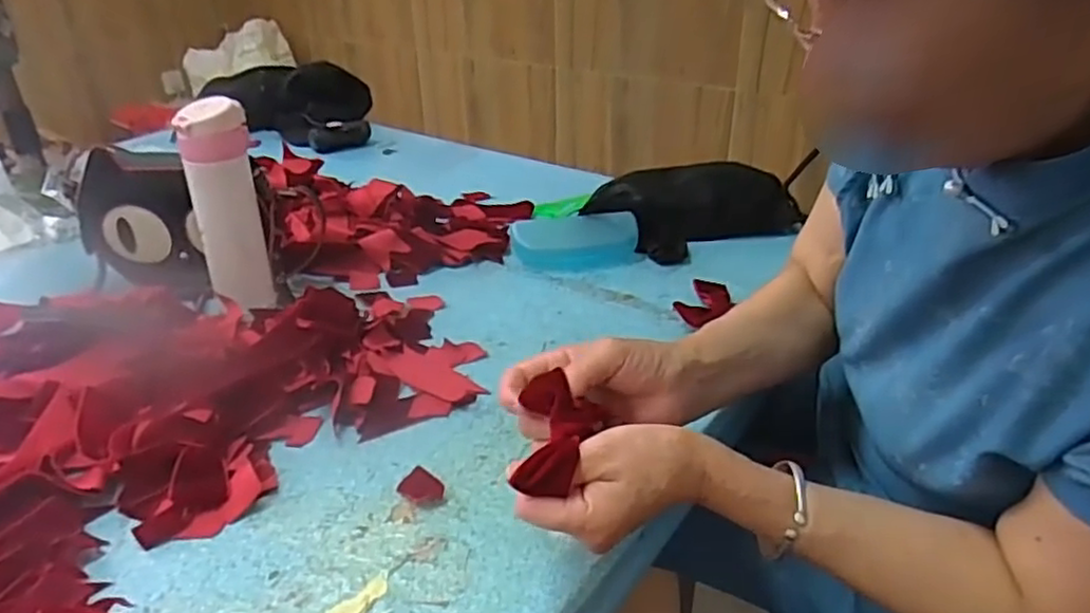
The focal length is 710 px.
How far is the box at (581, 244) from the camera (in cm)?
85.2
